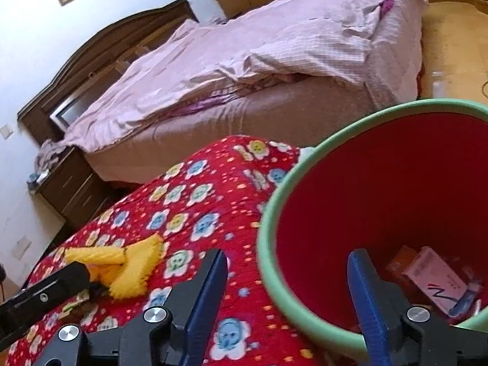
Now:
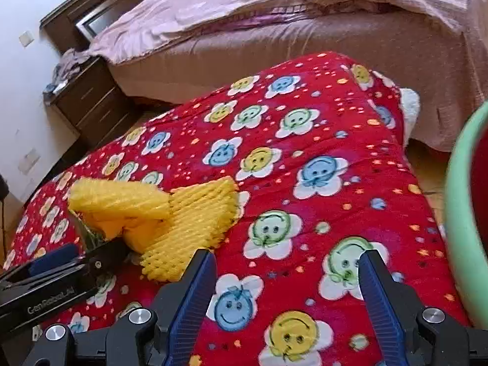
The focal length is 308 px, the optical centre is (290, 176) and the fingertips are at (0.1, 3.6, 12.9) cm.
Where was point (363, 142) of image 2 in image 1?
[230, 201]
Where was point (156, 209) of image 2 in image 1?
[117, 258]
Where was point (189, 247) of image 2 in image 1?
[133, 278]
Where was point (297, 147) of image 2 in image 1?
[196, 210]
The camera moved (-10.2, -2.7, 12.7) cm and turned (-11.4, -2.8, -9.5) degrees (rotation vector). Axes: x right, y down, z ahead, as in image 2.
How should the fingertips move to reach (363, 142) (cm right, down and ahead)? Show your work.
Match in image 1: (230, 201)
Lens distortion: small
With the camera's turn undone = (230, 201) rotated by (11.4, 2.8, 9.5) degrees = (247, 131)
Shift in x = 247 - 363 = -116 px
Pixels from centre = 247 - 290 = -43 px
Depth = (focal length * move right - pixels from centre * move ahead) / shift = (308 * (-10.2) - (-43) * 12.7) / (-116) = (-3141.6 - (-546.1)) / (-116) = -2595.5 / (-116) = 22.4 cm
Right of the camera = (x - centre x) * depth / focal length = (363 - 290) * 22.4 / 308 = 5.3 cm
Down from the camera = (y - centre y) * depth / focal length = (142 - 176) * 22.4 / 308 = -2.5 cm
Offset = (right, down, depth) - fingertips = (5.3, -2.5, 22.4) - (0.1, 3.6, 12.9) = (5.2, -6.1, 9.5) cm
Would closing now pinch that exact spot? no
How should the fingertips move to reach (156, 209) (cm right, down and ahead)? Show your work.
Match in image 1: (117, 258)
Lens distortion: too large to triangulate
Depth ~ 20.8 cm
Right of the camera ~ -9.7 cm
Down from the camera ~ 2.4 cm
Offset = (right, down, depth) - fingertips = (-9.7, 2.4, 20.8) - (0.1, 3.6, 12.9) = (-9.8, -1.2, 7.9) cm
Would closing now pinch that exact spot? no
